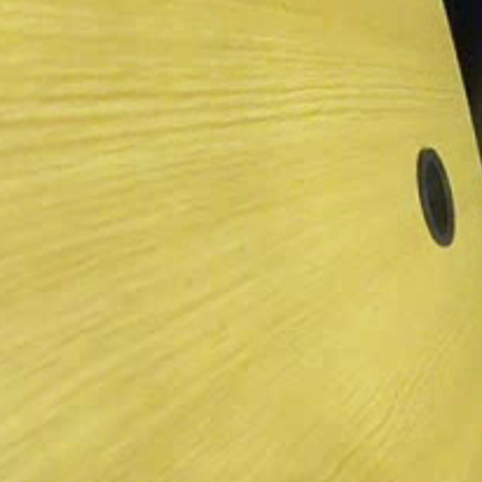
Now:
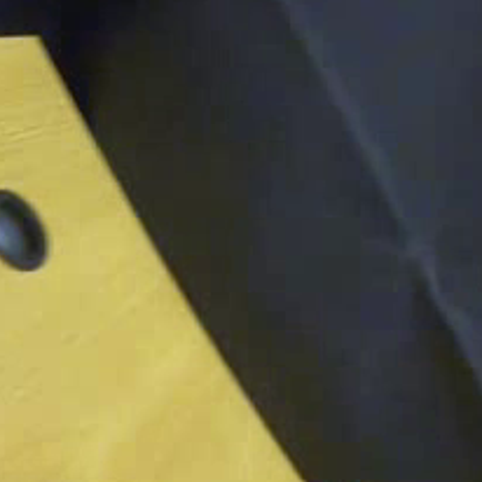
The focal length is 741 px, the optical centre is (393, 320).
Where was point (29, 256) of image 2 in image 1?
[442, 228]
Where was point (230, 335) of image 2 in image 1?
out of view
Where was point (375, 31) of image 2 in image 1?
out of view
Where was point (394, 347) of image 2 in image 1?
out of view
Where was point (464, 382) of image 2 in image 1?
out of view
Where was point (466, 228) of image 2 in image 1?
out of view
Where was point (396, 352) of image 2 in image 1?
out of view
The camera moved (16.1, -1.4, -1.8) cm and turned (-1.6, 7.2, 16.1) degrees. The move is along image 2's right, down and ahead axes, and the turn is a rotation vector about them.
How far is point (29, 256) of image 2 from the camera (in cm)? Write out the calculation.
Match in image 1: (442, 228)
Lens distortion: too large to triangulate
Depth ≈ 37.3 cm
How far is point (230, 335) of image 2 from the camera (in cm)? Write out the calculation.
Match in image 1: out of view, so can't triangulate
Depth ≈ 52.2 cm
